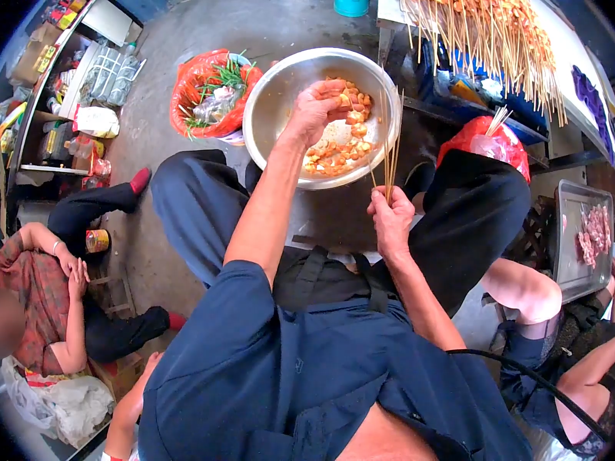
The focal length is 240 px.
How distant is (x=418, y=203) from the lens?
1.771 ft

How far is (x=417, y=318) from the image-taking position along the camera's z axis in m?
0.333

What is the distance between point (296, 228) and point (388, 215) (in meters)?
0.461

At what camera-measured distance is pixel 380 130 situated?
1.483ft

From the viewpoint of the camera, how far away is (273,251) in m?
0.347

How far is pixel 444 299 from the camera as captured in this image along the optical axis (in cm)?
38.2

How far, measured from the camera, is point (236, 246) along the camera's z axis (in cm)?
32.5

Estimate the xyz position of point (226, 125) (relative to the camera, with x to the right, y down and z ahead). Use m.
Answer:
(-0.200, -0.260, 0.519)

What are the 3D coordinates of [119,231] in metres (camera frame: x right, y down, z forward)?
(-0.894, -0.001, 0.857)

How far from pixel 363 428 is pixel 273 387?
0.261 ft

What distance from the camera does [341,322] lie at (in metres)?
0.289

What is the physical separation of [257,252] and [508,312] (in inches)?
20.11

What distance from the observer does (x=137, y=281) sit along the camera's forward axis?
0.869 m

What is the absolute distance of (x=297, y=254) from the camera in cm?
43.3

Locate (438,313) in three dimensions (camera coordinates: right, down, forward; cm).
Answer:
(21.3, 13.4, 32.3)

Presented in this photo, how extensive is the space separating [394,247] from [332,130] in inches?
12.61

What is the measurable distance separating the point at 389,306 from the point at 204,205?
317mm
